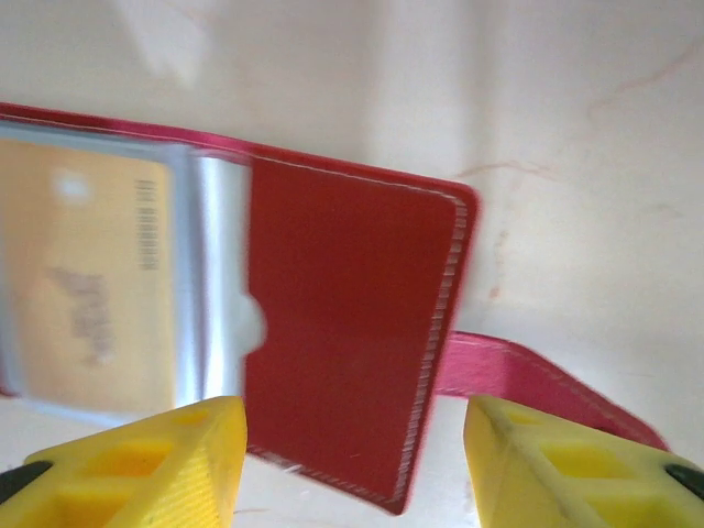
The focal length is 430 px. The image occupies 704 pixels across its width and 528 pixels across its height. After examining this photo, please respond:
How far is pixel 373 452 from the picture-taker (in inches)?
5.28

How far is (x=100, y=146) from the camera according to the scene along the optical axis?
0.358 feet

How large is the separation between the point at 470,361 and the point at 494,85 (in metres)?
0.08

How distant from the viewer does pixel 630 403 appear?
12.6 centimetres

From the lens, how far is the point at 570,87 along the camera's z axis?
9.9cm

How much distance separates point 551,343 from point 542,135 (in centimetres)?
5.8

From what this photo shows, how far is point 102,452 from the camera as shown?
6.8 cm

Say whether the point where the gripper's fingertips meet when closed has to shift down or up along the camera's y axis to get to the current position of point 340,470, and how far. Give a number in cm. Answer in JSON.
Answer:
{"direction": "down", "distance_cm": 3.3}

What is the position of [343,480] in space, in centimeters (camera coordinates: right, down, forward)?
(-0.2, 7.1, 14.1)

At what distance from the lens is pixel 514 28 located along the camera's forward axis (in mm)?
96

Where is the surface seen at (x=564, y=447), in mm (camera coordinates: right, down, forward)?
(35, 30, 70)

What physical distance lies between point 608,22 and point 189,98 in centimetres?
10.1

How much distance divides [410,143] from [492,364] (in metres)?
0.07

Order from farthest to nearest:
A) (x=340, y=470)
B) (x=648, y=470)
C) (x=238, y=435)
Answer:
1. (x=340, y=470)
2. (x=238, y=435)
3. (x=648, y=470)

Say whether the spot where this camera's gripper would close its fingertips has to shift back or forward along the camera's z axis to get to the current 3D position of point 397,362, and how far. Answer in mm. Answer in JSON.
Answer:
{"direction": "forward", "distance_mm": 27}

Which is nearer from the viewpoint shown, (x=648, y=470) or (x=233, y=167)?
(x=648, y=470)

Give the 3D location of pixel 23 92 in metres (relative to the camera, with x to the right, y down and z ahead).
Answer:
(-0.091, -0.048, 0.120)

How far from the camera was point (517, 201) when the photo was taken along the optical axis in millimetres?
110

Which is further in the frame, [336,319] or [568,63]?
[336,319]

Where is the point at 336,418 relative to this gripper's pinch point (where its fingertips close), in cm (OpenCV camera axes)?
(-0.6, 1.4, 3.9)

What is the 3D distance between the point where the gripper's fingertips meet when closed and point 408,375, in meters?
0.03

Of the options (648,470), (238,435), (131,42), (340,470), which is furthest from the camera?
(340,470)

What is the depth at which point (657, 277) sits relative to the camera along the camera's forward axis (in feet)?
0.36

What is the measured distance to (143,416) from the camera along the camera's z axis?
0.465ft

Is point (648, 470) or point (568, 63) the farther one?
point (568, 63)

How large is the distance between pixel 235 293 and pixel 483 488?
8.0 cm

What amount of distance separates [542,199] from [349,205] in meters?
0.05
